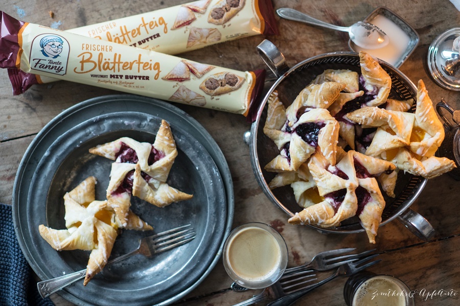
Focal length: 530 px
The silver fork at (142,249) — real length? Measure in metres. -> That's around 0.180 m.
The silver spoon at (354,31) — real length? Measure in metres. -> That's around 0.127 m.
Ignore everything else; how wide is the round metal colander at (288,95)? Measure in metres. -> Somewhere near 0.189 m.
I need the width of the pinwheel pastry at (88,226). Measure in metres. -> 0.100 m, roughly.
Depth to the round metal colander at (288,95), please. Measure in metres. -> Somewhere near 0.551 m.
